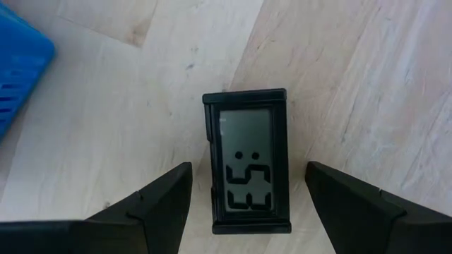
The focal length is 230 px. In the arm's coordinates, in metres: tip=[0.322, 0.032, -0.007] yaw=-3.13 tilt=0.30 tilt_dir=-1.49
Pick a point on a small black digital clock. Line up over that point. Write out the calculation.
Small black digital clock: at (247, 169)
Spot straight below the gripper: (249, 169)
Offset right in the image ≈ -0.001 m
Offset up in the image ≈ 0.001 m
Image right, in the arm's axes = (cos(yaw), sin(yaw)) = (cos(-3.13), sin(-3.13)) = (-1.000, -0.012)
Image up, in the arm's axes = (-sin(yaw), cos(yaw)) = (0.012, -1.000)
Move = offset right * image right + offset up * image up = -0.001 * (-1.000, -0.012) + 0.001 * (0.012, -1.000) = (0.001, -0.001) m
New position = tip + move = (0.322, 0.032) + (0.001, -0.001) = (0.323, 0.031) m
Distance to move = sqrt(0.001^2 + (-0.001)^2) = 0.001 m
Lined up before moving (within 0.02 m)? 0.001 < 0.02, so yes
